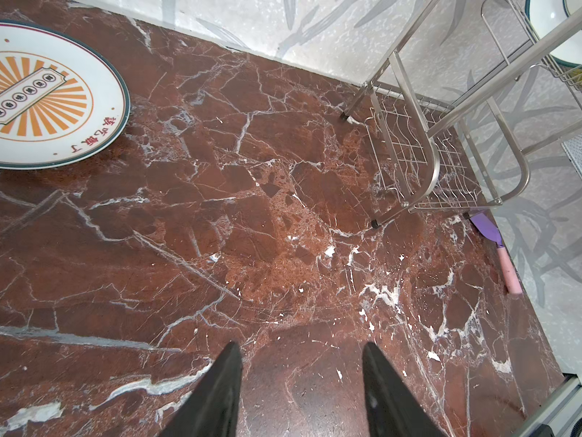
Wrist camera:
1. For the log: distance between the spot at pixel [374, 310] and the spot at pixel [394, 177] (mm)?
275
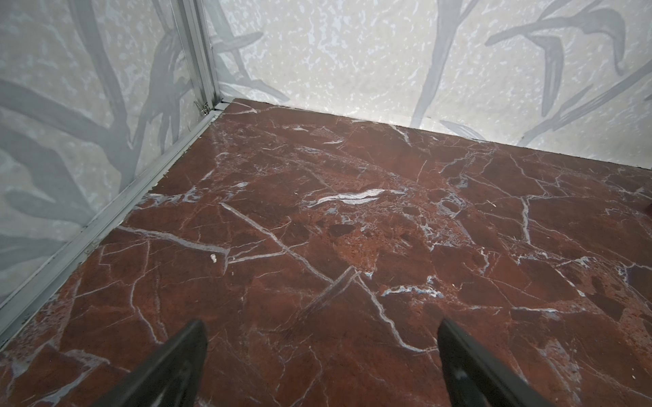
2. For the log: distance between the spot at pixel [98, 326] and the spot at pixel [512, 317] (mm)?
319
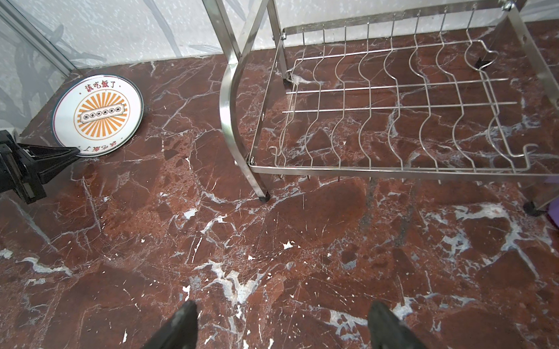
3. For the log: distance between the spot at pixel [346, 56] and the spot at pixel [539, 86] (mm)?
280
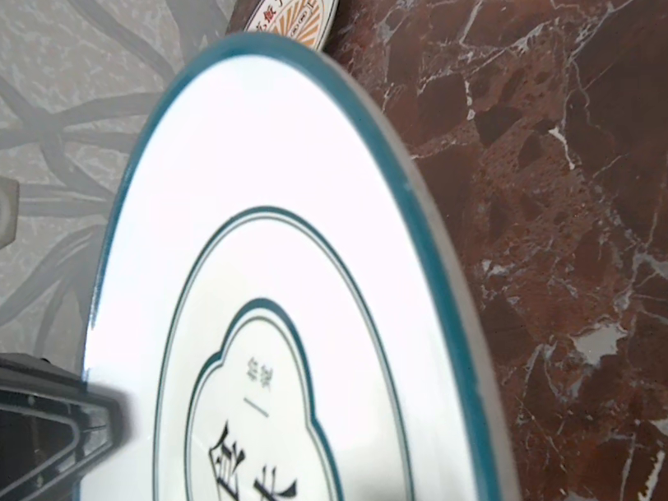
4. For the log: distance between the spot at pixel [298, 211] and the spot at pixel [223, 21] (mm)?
724
